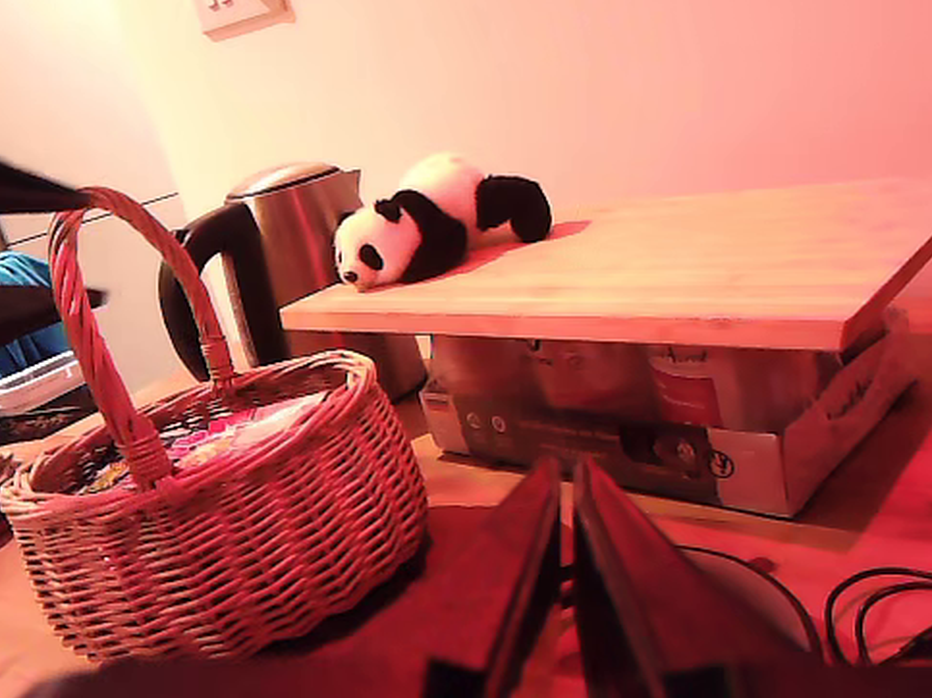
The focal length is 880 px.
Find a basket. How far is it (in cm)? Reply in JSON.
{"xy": [213, 510], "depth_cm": 43.1}
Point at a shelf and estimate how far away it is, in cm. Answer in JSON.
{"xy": [693, 261], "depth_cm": 56.4}
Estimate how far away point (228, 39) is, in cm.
110.1
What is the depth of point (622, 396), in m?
0.574
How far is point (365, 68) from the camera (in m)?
1.014
